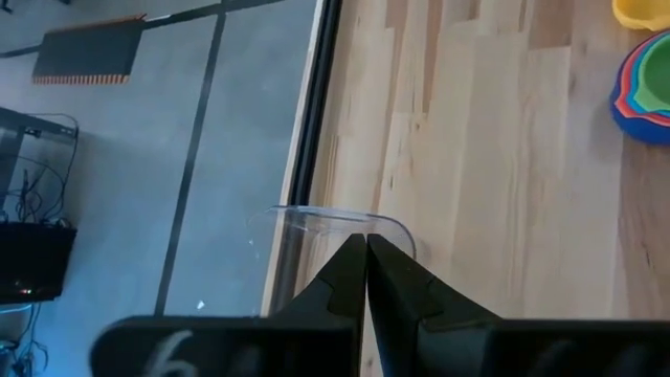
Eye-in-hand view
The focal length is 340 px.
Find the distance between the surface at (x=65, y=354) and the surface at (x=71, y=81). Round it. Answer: Just about 198 centimetres.
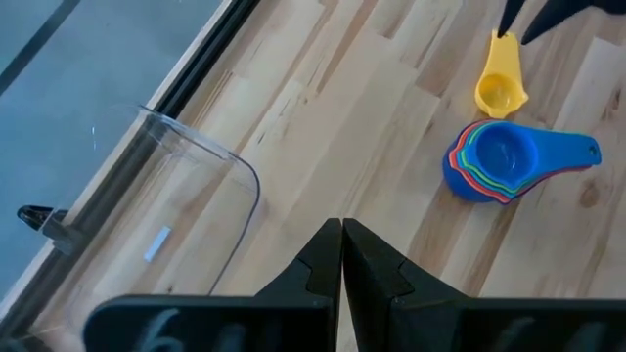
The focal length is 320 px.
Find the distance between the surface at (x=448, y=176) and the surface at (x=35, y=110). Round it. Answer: Just about 171 centimetres.
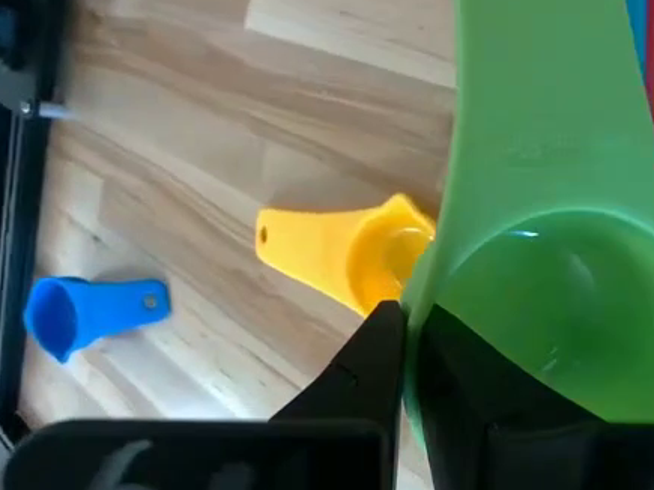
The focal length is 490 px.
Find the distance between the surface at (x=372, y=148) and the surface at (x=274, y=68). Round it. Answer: Just about 8 centimetres.
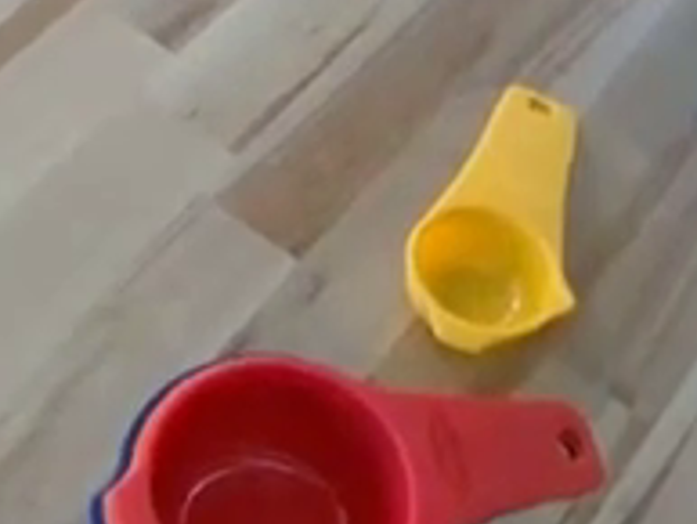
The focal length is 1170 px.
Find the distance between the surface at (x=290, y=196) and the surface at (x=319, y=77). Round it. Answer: Just about 6 centimetres.
